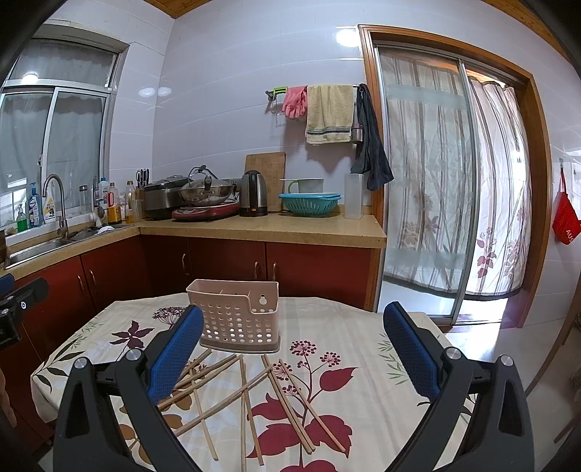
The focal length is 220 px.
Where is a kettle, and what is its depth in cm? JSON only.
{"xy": [253, 186], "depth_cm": 103.6}
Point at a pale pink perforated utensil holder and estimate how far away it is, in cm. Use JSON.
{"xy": [240, 312], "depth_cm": 40.6}
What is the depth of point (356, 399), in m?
0.30
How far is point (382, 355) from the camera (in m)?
0.41
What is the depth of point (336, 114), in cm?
102.0
